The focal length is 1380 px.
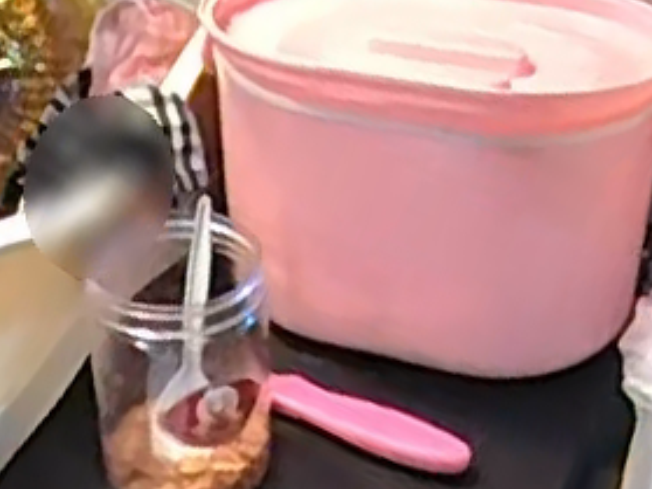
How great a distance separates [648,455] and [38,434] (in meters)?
0.311

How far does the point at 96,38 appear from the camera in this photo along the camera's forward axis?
84.9cm

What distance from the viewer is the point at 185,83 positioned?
0.809 m

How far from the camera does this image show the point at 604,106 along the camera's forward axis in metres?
0.672

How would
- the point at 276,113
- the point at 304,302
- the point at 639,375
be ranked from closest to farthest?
the point at 639,375 < the point at 276,113 < the point at 304,302

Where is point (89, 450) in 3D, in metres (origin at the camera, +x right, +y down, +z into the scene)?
(-0.123, 0.107, 0.720)

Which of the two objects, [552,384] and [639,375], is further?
[552,384]

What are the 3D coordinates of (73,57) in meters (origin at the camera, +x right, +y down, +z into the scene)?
(-0.154, -0.114, 0.835)

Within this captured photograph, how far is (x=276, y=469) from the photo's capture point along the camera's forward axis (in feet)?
2.419

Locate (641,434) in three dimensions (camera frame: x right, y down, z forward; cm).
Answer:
(14.2, 8.5, 62.5)

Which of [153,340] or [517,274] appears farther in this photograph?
[517,274]

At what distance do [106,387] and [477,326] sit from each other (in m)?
0.208

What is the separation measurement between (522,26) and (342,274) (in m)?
0.177

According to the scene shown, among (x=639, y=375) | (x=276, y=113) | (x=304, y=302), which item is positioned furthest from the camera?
(x=304, y=302)

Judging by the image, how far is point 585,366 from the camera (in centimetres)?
77.1

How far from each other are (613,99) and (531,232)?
8.5 cm

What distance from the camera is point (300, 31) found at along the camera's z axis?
76.8 cm

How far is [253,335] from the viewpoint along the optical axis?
2.357 feet

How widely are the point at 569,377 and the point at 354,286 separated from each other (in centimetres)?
13.1

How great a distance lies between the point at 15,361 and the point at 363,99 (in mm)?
224

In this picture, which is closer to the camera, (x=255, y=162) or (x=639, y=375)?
(x=639, y=375)

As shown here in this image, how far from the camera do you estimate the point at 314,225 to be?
30.03 inches

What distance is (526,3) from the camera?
79.3 cm
